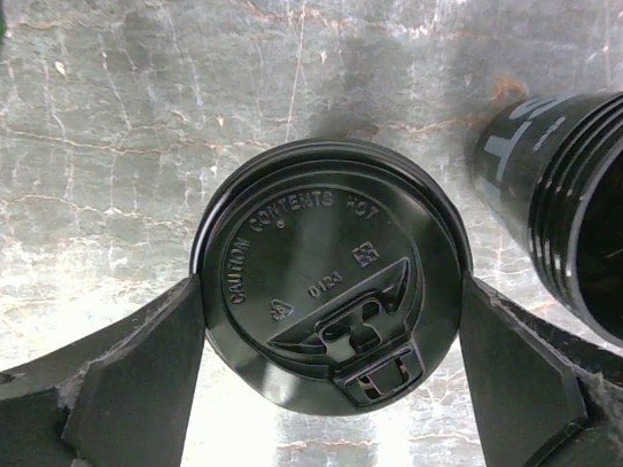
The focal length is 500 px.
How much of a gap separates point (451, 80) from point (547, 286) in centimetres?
11.8

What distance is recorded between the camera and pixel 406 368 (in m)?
0.148

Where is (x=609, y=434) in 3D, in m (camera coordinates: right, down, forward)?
(0.040, 0.027, 0.064)

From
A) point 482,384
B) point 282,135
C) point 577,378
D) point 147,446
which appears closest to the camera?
point 577,378

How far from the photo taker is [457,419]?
315mm

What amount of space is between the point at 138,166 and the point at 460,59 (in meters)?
0.166

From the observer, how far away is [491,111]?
0.814 ft

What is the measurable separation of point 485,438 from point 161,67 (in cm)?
20.2

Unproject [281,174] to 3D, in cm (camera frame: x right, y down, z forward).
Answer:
(-0.8, -1.6, 13.7)

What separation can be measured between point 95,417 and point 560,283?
14.0 cm

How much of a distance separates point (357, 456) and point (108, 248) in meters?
0.200

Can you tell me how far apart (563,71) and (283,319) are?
0.652 ft

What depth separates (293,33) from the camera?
0.752 feet

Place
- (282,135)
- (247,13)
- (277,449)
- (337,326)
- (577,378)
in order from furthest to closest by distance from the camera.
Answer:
(277,449) → (282,135) → (247,13) → (337,326) → (577,378)

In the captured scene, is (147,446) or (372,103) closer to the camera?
(147,446)

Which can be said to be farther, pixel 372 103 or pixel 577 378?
pixel 372 103

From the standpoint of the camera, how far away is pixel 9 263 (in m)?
0.257

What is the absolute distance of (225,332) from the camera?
0.148 m

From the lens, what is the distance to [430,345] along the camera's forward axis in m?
0.147

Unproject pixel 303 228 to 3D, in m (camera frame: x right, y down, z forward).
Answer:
(-0.002, -0.001, 0.139)

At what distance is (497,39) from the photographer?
0.775 feet

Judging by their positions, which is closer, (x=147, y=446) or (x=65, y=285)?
(x=147, y=446)

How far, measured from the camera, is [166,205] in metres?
0.253
